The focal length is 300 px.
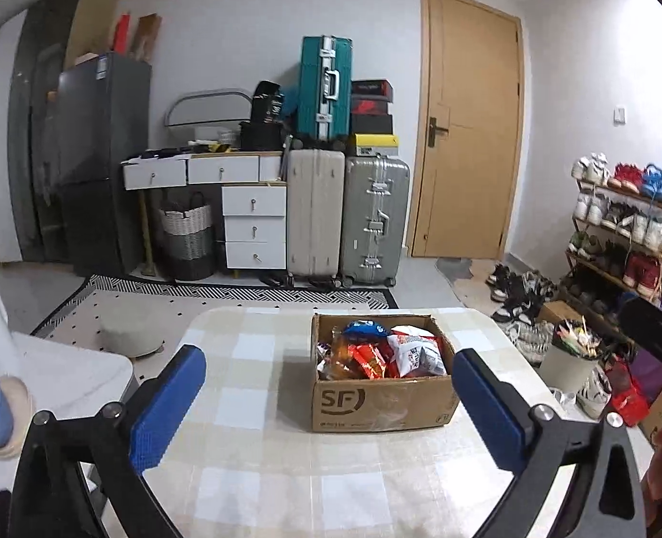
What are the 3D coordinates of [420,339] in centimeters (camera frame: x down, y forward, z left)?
(11.5, 45.8, -14.6)

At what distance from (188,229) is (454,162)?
2.121 metres

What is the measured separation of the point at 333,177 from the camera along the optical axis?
5.613 ft

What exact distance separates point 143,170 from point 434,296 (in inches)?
82.45

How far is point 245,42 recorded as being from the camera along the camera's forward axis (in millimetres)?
1569

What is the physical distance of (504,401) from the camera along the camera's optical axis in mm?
67

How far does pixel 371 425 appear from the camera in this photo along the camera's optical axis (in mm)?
417

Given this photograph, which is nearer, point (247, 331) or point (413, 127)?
point (247, 331)

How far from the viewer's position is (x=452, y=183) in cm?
227.7

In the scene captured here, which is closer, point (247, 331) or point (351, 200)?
point (247, 331)

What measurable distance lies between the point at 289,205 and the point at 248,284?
613mm

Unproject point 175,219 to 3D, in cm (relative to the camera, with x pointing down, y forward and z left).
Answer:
(-31.5, 170.6, 100.7)

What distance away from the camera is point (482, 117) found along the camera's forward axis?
2031mm

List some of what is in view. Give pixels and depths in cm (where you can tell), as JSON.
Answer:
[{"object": "white bin", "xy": [571, 360], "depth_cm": 87.1}, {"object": "low white side table", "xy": [63, 384]}, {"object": "shoe rack", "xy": [623, 231]}, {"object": "checked table", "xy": [336, 489], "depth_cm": 32.9}, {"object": "brown cardboard box marked SF", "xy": [384, 406], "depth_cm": 39.9}]

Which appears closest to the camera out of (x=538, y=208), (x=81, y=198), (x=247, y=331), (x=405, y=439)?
(x=405, y=439)

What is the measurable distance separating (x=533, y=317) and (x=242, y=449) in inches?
74.22

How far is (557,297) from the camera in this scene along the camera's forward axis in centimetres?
167.9

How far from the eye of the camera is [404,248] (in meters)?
2.505
